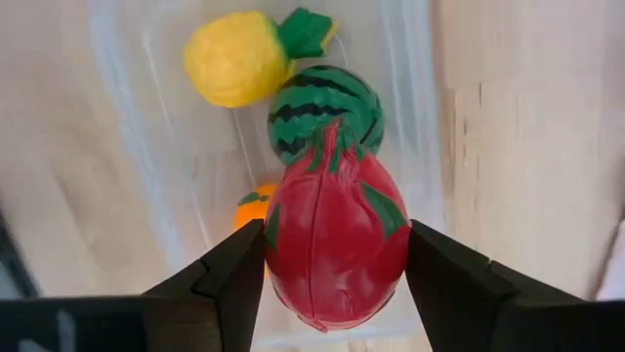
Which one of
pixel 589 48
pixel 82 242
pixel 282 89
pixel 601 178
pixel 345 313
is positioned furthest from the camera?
pixel 82 242

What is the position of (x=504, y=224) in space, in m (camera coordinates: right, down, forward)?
(0.137, 0.033, 0.221)

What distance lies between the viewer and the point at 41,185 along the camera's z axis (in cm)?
22.4

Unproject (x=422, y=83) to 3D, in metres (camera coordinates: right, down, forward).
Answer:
(0.069, -0.058, 0.194)

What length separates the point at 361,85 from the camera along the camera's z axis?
0.500 feet

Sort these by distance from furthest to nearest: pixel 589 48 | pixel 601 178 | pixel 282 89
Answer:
pixel 601 178
pixel 589 48
pixel 282 89

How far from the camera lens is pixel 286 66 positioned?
0.163 m

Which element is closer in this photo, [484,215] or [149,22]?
[149,22]

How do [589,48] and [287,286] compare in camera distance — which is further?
[589,48]

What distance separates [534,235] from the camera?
0.223 metres

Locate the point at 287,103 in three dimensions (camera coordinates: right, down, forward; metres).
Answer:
(-0.010, -0.035, 0.148)

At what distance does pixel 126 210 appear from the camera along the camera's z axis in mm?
228

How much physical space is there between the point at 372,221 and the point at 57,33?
0.741 ft

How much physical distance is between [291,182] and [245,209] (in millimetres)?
97

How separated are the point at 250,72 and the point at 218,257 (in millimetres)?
105

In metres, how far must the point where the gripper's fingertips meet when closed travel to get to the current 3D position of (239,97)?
0.092

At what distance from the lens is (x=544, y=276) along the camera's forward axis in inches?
9.15

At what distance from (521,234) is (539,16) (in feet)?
0.461

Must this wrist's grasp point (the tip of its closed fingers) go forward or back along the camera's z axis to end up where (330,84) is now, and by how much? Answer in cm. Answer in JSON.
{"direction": "forward", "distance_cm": 3.6}

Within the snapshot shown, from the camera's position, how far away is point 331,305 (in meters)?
0.088

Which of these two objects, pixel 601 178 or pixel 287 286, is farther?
pixel 601 178

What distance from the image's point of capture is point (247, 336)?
3.19 inches

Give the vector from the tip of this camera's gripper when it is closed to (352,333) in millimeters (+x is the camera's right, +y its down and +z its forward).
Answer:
(24, 107, 144)

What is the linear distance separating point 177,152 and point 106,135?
0.048m

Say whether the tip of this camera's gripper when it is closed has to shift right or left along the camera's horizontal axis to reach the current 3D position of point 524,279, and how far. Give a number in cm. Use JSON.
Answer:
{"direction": "right", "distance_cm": 3.5}

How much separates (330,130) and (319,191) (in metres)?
0.018

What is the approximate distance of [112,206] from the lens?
0.227 meters
